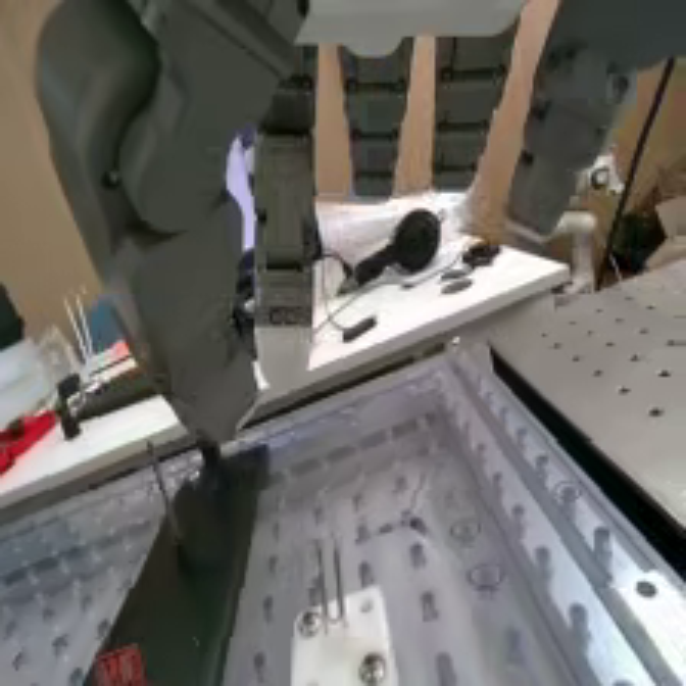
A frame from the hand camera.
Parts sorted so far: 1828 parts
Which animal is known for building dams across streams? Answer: The beaver
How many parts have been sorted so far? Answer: So far, 1828 parts have been sorted.
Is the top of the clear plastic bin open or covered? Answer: The top of the bin is open.
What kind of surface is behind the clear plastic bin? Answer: Behind the bin is a white tabletop with various items on it.
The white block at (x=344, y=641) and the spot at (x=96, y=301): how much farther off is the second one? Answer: around 248.0 cm
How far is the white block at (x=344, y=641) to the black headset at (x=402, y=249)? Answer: around 81.7 cm
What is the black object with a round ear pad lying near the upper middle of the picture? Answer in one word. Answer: Headset
